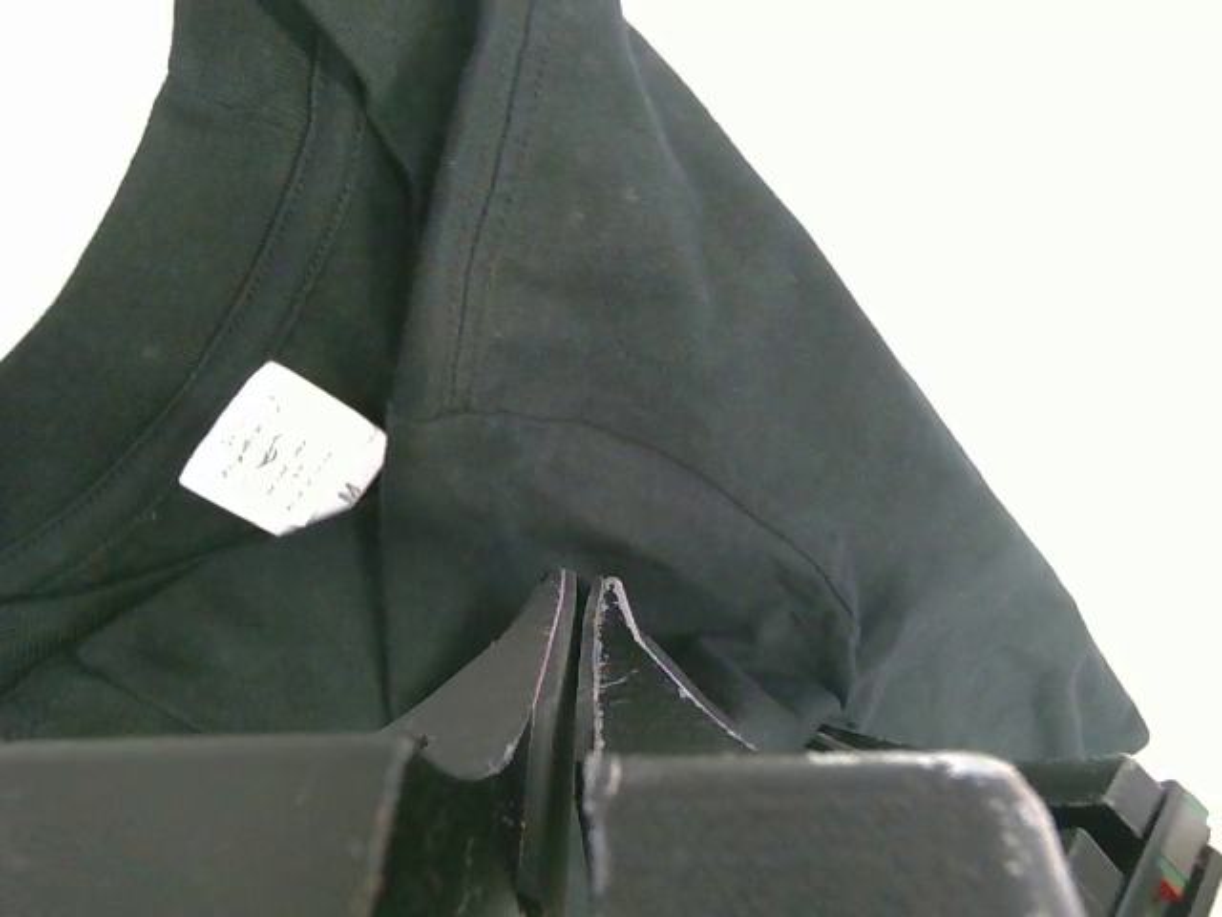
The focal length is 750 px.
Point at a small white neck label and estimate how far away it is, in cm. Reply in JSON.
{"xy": [291, 457], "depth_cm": 15.1}
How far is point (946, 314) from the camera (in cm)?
26.8
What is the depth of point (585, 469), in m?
0.17
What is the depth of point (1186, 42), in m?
0.30
